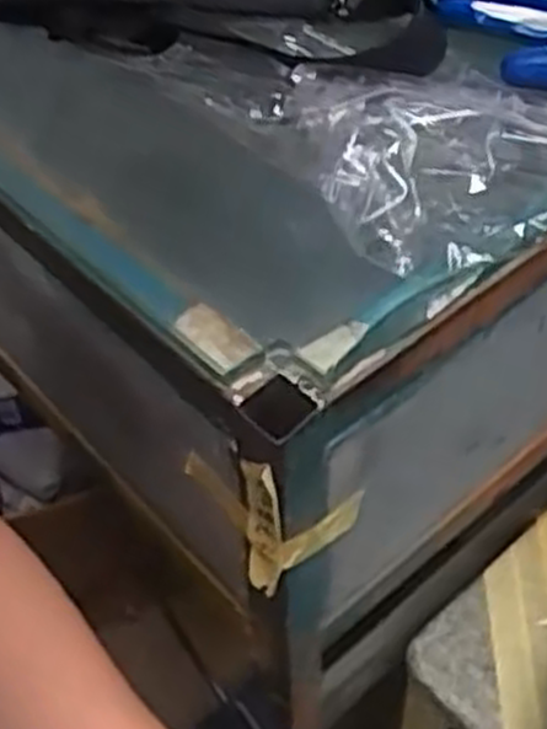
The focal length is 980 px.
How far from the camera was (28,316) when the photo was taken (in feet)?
1.71

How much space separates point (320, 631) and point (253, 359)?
16.9 cm

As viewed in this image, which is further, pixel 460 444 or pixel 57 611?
pixel 460 444

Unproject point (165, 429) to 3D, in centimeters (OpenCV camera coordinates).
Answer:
(-4.8, 2.8, 43.8)

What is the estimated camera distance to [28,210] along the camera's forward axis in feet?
1.45

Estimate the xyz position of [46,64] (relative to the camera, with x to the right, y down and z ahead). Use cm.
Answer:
(-12.7, -16.7, 53.1)

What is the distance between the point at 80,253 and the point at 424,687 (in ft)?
0.99

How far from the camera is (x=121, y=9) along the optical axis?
0.52 metres

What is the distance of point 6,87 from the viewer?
53.4cm

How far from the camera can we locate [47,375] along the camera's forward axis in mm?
552

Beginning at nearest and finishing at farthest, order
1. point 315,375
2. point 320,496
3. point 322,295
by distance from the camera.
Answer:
point 315,375 → point 320,496 → point 322,295

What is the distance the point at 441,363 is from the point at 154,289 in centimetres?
12.4

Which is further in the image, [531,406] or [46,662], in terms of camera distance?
[531,406]

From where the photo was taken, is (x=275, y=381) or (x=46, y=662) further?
(x=46, y=662)

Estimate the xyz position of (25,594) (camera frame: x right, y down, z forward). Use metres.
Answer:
(-0.105, 0.096, 0.423)

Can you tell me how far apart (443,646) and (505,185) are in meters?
0.27

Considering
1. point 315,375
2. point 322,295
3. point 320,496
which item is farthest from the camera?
point 322,295

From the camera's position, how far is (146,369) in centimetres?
42.4

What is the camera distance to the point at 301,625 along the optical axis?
461mm

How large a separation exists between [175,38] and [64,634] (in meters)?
0.30

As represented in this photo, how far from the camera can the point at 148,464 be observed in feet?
1.58

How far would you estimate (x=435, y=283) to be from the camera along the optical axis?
15.63 inches
